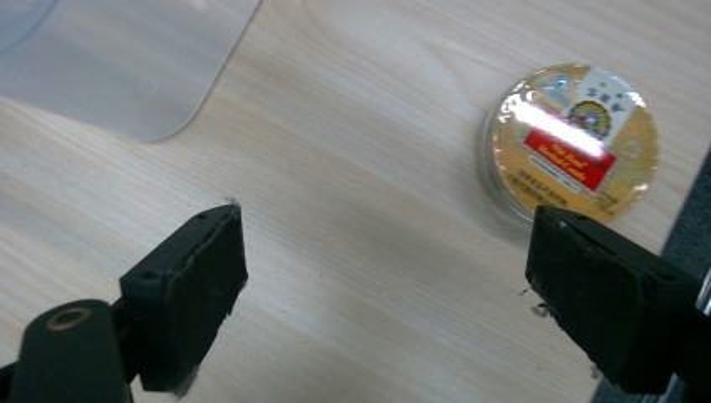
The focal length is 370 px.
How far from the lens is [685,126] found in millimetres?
176

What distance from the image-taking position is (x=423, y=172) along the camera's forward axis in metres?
0.17

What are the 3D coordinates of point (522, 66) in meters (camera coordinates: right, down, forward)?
(0.082, -0.066, 0.178)

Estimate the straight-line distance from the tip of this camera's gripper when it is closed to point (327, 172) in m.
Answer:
0.07

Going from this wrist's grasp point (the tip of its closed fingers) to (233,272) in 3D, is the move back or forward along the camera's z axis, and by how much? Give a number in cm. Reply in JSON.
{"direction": "back", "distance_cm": 2.3}

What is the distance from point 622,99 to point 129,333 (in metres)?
0.19

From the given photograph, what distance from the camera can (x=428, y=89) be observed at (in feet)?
0.58

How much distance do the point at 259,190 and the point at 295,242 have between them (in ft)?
0.10

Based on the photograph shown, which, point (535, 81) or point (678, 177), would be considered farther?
point (678, 177)

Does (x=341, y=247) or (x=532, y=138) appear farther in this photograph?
(x=341, y=247)

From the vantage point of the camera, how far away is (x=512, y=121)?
0.501 feet

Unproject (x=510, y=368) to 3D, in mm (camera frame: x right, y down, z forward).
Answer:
(72, 78, 169)

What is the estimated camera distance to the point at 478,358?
0.17 m

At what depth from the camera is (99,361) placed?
0.05 m

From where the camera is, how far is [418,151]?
0.574 ft

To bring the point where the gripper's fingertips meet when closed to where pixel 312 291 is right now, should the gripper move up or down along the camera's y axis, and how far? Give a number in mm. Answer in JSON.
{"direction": "down", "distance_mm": 36}

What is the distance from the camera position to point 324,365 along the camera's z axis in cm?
16.9

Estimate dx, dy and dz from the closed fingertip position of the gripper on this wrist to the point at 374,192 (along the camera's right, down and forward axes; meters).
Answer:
(0.001, -0.011, 0.062)

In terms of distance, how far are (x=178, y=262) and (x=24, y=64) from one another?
0.615 ft

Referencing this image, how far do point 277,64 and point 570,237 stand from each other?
0.15m

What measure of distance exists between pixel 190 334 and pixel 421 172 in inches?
5.08

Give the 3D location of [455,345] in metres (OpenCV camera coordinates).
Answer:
(0.047, 0.067, 0.169)

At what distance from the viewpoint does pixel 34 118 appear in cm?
17.6

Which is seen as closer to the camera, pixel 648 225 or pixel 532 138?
pixel 532 138
